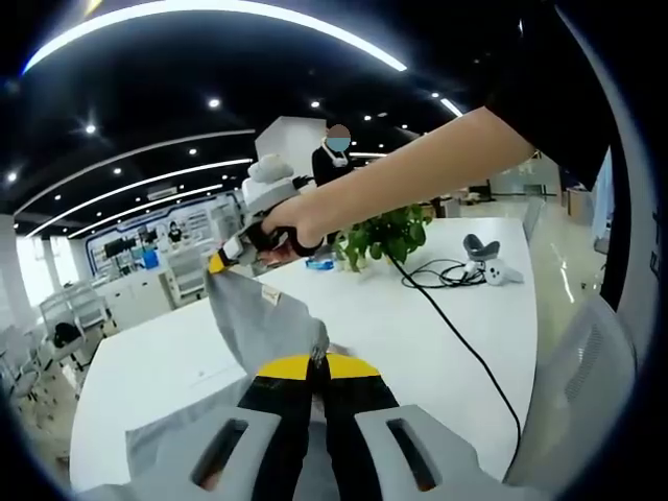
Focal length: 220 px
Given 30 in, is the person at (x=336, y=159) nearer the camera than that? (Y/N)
N
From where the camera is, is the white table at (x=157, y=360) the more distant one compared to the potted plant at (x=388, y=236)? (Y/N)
N
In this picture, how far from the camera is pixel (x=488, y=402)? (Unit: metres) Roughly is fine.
0.22 m
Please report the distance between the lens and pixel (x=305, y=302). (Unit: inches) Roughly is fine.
29 in
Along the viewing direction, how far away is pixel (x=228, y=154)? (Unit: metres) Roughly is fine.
4.53 m
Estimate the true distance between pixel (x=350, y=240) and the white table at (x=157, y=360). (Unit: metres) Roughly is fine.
0.79 m
